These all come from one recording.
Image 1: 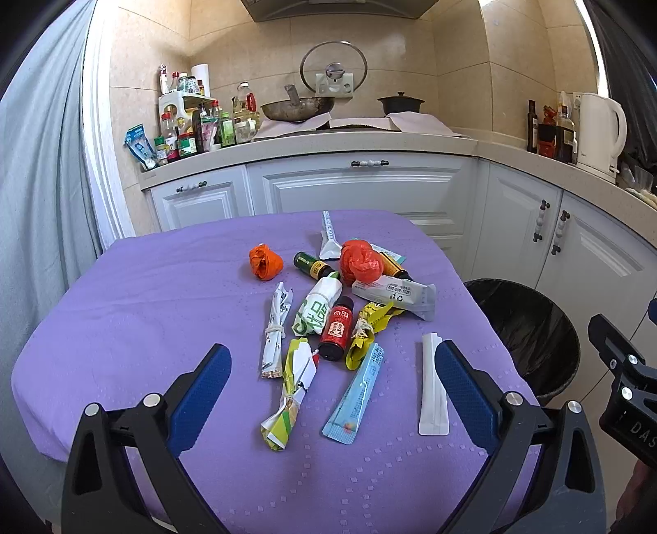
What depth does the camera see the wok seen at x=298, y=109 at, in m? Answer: Around 0.765 m
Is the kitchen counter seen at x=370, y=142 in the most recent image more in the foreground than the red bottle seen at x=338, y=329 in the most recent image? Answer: Nope
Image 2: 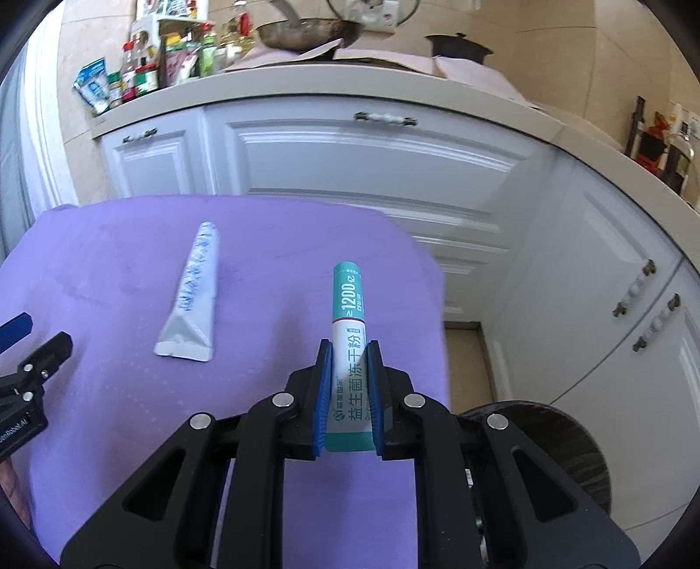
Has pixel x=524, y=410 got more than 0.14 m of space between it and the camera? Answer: Yep
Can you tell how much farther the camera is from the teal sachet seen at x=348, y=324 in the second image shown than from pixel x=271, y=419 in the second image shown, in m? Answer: Around 0.055 m
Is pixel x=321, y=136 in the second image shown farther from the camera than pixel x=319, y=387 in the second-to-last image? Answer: Yep
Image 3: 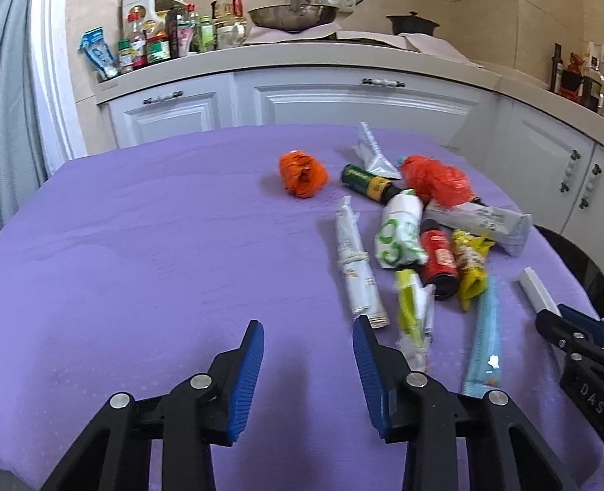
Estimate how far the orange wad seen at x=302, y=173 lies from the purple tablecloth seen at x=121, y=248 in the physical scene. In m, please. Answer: Around 0.185 m
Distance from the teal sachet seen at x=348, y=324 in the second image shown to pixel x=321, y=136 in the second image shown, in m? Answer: Around 0.479 m
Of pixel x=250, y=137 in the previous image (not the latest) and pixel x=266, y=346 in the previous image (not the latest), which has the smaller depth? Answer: Pixel x=266, y=346 in the previous image (not the latest)
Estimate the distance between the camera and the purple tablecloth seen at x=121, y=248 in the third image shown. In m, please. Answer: Around 0.216 m
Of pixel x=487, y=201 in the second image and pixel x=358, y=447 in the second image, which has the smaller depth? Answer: Pixel x=358, y=447 in the second image
